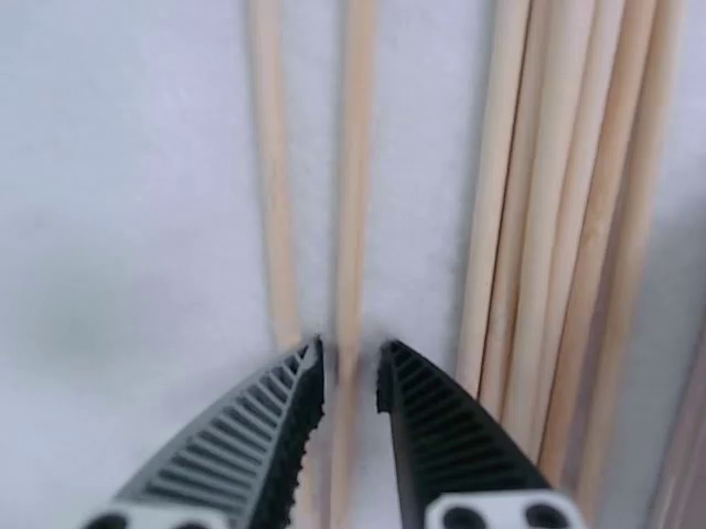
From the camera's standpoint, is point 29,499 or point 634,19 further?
point 29,499

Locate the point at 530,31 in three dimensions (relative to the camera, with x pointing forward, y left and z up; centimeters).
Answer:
(9.7, -3.4, 4.5)

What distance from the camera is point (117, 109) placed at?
0.384 feet

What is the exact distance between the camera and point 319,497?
0.145 metres

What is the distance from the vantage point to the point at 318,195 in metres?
0.111

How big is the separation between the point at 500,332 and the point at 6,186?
11.8cm

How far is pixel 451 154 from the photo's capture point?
0.354ft

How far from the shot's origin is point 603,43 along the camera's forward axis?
0.094m

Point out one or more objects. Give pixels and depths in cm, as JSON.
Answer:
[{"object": "single chopstick", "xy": [353, 187], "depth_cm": 10.9}]

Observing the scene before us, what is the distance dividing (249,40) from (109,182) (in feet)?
0.166

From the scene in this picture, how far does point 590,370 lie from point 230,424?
3.49 inches

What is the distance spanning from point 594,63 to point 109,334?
12.9cm

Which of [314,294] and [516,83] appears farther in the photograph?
[314,294]

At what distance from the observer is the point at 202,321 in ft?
0.406

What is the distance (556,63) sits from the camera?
0.312ft

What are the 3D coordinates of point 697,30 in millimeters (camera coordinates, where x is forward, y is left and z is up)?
(97, -67, 46)

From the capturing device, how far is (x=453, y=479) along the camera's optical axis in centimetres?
10.0
